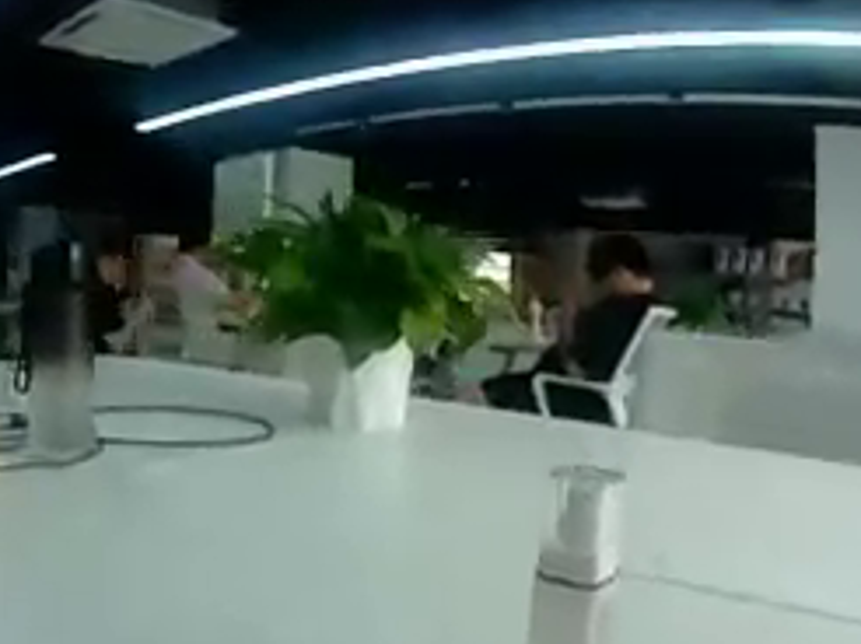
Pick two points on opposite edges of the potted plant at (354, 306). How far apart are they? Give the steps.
Physical size ≈ 27.0 cm
Edges: (292, 350), (455, 235)
Size in pixels = √((455 − 292)² + (350 − 235)²) = 199 px
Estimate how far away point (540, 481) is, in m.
0.790
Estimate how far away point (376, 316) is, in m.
0.930
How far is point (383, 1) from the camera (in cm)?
354.6
